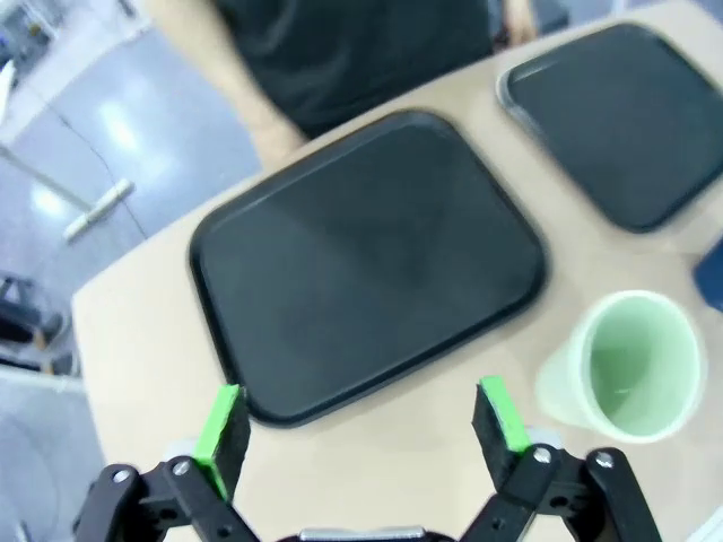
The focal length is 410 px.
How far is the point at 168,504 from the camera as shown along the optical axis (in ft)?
0.273

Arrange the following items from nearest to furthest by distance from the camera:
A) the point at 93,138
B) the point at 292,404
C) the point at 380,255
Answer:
the point at 292,404 < the point at 380,255 < the point at 93,138

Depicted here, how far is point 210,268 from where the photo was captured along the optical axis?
17.57 inches

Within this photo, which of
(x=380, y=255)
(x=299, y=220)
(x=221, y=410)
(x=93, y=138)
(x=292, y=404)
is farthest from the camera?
(x=93, y=138)

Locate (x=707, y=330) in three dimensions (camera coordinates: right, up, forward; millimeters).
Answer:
(366, -55, 317)

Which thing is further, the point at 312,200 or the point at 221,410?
the point at 312,200

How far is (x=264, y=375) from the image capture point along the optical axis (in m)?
0.393

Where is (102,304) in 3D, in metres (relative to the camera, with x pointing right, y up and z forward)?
(-0.343, -0.035, 0.468)

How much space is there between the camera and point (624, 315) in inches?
8.93

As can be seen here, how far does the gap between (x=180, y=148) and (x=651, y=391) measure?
2001 millimetres

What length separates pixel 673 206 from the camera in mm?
360

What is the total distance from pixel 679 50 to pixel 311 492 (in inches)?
31.46

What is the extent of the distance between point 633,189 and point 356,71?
1.148ft

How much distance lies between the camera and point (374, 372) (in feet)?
1.228

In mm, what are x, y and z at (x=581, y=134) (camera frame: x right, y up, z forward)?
(259, 168, 413)

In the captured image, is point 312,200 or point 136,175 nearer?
point 312,200

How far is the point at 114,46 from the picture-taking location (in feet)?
7.717

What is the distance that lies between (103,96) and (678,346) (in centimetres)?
296.8

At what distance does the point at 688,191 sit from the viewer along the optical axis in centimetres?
36.2

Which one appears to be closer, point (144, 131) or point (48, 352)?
point (48, 352)

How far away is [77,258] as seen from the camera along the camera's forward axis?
171.0 cm

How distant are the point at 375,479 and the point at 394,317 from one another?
6.06 inches

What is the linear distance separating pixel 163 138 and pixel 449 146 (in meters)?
1.854
